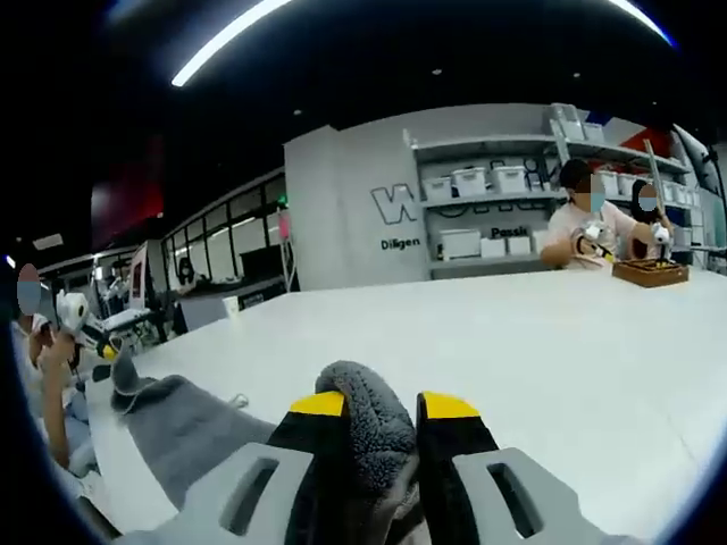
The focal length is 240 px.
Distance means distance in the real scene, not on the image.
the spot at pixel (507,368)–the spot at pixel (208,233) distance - 18.8 ft
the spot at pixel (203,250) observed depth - 14.4 ft
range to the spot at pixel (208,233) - 14.0 ft
